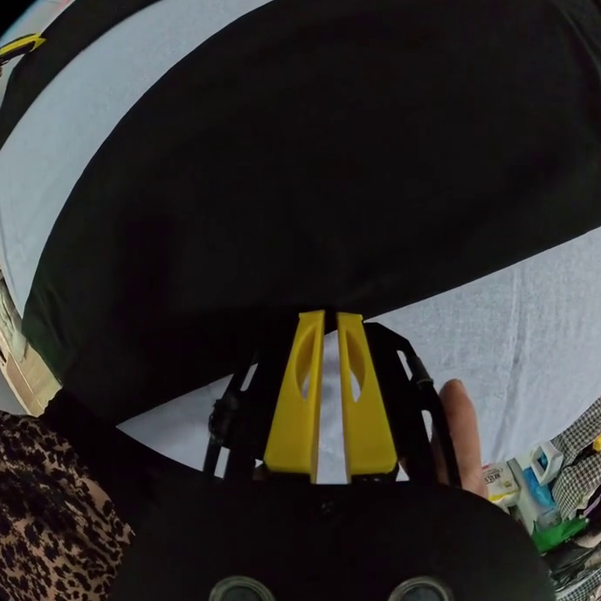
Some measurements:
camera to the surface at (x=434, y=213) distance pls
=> About 14.4 cm.
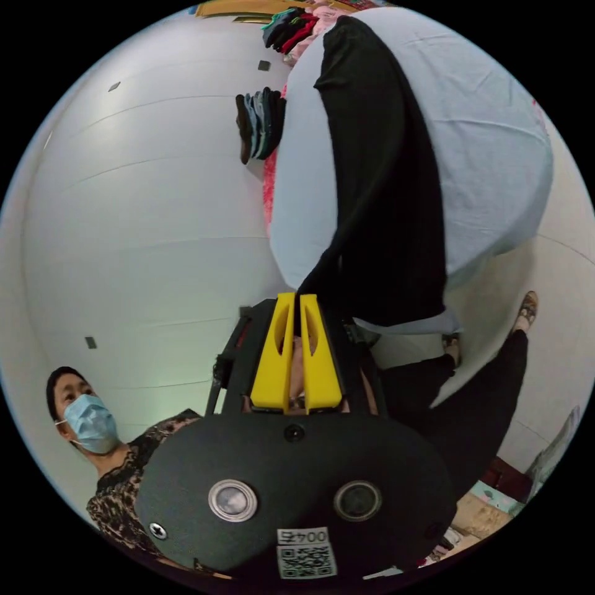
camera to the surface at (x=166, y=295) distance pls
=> About 120.6 cm.
